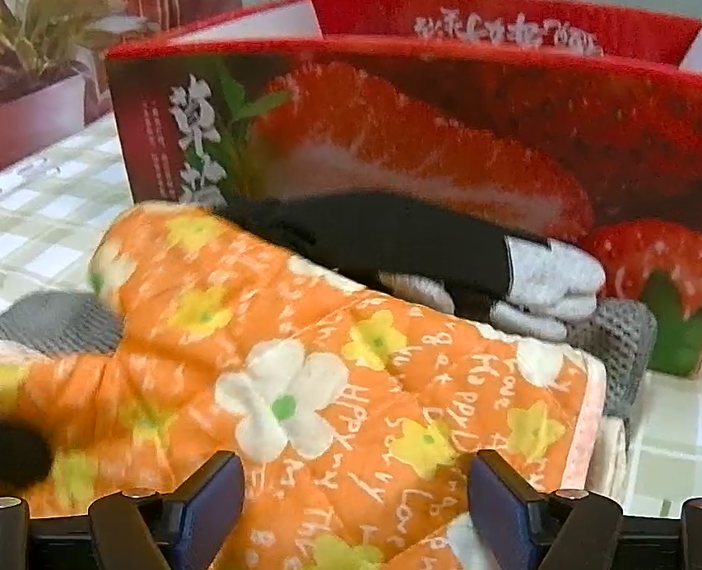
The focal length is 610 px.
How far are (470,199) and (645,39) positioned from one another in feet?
0.784

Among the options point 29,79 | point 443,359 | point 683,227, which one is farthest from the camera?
point 29,79

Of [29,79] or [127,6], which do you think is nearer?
[29,79]

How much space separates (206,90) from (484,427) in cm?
20.6

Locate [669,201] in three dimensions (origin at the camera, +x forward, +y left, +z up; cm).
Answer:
(20.7, -11.9, 3.2)

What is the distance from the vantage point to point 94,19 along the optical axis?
64.9 cm

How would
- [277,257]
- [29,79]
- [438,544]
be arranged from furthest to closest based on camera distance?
1. [29,79]
2. [277,257]
3. [438,544]

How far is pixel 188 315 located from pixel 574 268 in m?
0.132

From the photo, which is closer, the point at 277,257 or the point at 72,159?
the point at 277,257

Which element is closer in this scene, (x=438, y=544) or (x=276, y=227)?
(x=438, y=544)

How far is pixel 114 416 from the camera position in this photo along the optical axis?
17.2 centimetres

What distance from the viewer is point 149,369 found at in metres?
0.176

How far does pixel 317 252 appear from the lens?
0.211 meters

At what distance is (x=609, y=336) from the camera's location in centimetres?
21.0

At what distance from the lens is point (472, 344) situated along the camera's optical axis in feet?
0.524

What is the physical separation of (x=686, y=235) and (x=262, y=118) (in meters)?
0.187

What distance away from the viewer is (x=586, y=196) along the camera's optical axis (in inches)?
8.73

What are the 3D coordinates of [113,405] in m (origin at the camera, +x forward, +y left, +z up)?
(0.172, 0.071, -0.036)

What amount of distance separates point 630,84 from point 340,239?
117 mm

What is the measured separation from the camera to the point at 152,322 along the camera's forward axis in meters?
0.182

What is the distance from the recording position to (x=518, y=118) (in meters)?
0.218

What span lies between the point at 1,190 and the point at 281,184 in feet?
1.210

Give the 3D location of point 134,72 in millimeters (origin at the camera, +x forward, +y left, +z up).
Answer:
(289, 111, 110)
